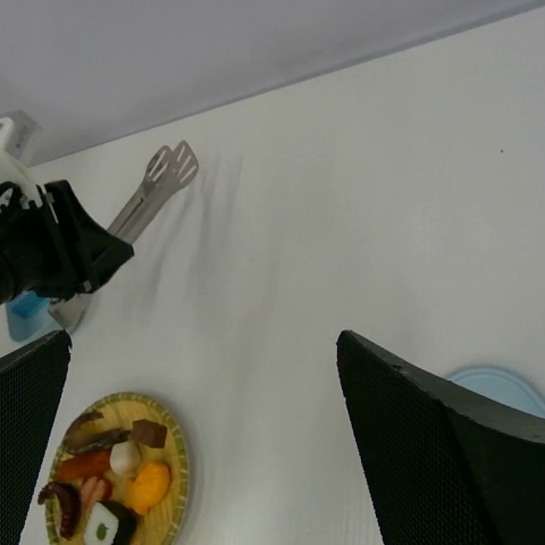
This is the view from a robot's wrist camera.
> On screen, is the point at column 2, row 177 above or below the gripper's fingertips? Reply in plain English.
In the photo, the point at column 2, row 177 is above the gripper's fingertips.
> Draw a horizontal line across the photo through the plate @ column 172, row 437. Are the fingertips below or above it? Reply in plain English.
The fingertips appear above the plate @ column 172, row 437 in the photo.
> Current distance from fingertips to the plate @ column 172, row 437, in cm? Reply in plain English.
approx 31.2 centimetres
